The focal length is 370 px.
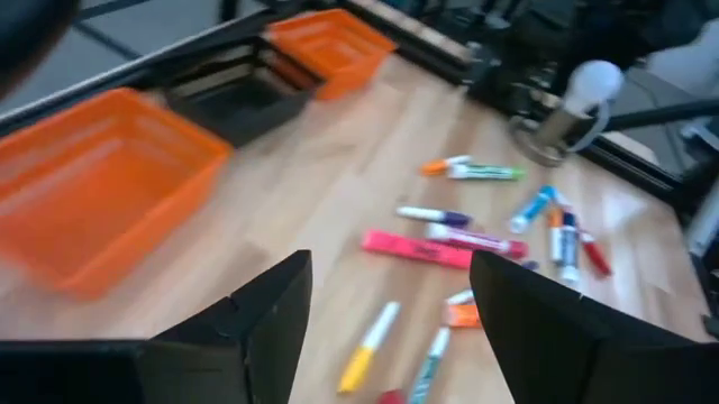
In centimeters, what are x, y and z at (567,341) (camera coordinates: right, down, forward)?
(3.7, 2.5, 6.5)

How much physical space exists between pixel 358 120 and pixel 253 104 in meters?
0.135

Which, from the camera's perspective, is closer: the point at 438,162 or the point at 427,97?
the point at 438,162

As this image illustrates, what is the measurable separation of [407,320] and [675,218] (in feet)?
1.865

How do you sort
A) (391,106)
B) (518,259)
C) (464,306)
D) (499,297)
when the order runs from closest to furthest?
(499,297), (464,306), (518,259), (391,106)

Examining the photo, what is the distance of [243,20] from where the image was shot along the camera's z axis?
1.720 feet

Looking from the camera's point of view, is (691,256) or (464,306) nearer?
(464,306)

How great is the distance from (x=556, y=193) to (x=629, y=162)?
0.241 meters

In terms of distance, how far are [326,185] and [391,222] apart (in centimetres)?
8.0

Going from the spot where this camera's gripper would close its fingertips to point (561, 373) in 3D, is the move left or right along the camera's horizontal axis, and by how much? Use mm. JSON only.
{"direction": "right", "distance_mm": 27}

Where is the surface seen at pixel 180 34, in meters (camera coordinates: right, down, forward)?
(-0.972, -0.917, 1.929)

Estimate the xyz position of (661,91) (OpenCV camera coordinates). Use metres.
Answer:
(2.859, -1.091, 3.438)

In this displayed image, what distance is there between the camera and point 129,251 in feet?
0.816

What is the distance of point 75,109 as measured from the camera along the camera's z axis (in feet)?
0.929

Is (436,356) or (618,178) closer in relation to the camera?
(436,356)

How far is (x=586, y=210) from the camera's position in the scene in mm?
527

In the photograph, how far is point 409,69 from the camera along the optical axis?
0.626 m

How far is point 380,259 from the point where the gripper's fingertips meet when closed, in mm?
243

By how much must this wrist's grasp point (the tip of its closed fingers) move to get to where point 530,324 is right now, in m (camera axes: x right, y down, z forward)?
(0.026, 0.006, -0.033)

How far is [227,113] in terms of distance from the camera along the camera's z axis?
409mm

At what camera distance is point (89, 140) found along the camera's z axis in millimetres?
301

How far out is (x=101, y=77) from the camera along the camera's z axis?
0.360m

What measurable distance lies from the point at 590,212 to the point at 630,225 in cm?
7.5

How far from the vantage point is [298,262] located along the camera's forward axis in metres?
0.095

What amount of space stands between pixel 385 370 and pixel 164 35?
7.091 ft

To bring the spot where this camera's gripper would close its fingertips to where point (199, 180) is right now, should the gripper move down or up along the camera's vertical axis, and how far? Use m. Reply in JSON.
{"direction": "up", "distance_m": 0.039}

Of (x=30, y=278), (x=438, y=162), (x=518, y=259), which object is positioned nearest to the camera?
(x=30, y=278)
